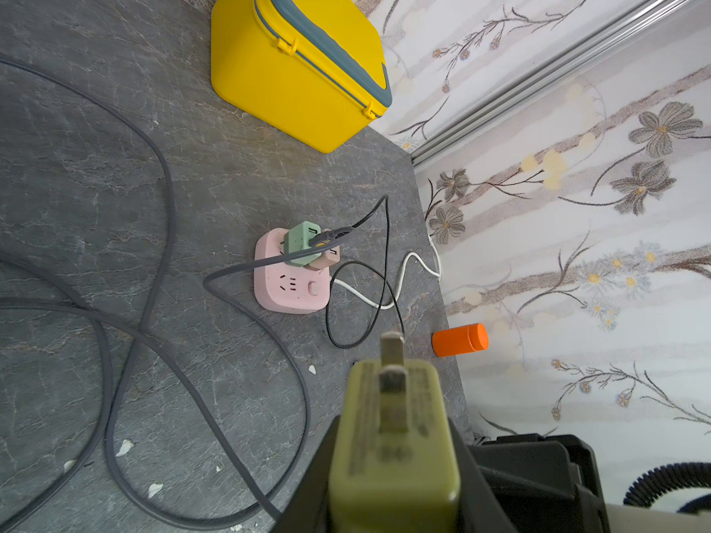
<question>point (616, 367) vs the yellow-green charger adapter at (392, 443), which is further away</question>
<answer>I think point (616, 367).</answer>
<question>Tell me which of point (250, 131) and the green block at (303, 238) sits nearer to the lens.</question>
<answer>The green block at (303, 238).</answer>
<question>What's the length of the vector from the yellow-green charger adapter at (392, 443) to the green block at (303, 238)? Measure in mm.</question>
<answer>Roughly 313 millimetres in a straight line.</answer>
<question>Looking at this photo, is the pink power strip at (290, 285) farther from the camera than point (681, 24)?</question>
<answer>Nope</answer>
<question>Quick one: depth of point (495, 269)? Measure in mm.</question>
<answer>Around 740 millimetres.</answer>
<question>i need the depth for point (128, 482)
Measure in mm.</question>
<answer>Approximately 261 millimetres.</answer>
<question>In this picture, how far from the camera is point (289, 399)? Measure in mm.</question>
<answer>About 377 millimetres from the camera.</answer>
<question>Any idea how far point (681, 24) is from the pink power strip at (290, 285)? Measure in mm.</question>
<answer>Around 861 millimetres, point to point.</answer>
